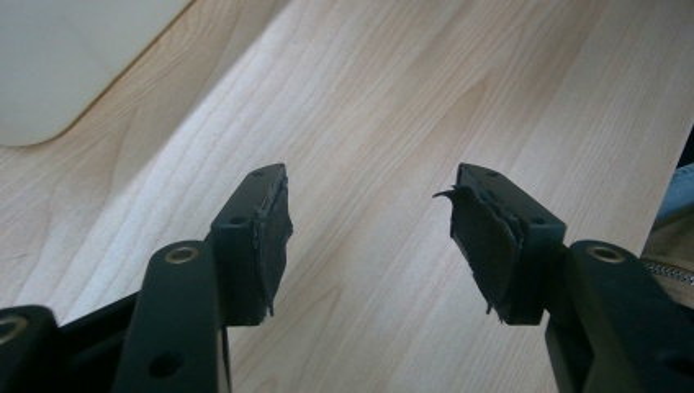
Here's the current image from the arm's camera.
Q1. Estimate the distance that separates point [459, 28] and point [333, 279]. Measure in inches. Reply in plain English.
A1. The distance from point [459, 28] to point [333, 279] is 6.5 inches.

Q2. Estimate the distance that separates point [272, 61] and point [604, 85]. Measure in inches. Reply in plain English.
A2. The distance from point [272, 61] to point [604, 85] is 7.8 inches.

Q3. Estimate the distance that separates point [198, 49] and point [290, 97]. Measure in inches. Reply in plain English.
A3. The distance from point [198, 49] to point [290, 97] is 2.2 inches.

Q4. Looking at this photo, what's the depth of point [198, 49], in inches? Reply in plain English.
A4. Measured from the camera, point [198, 49] is 7.4 inches away.

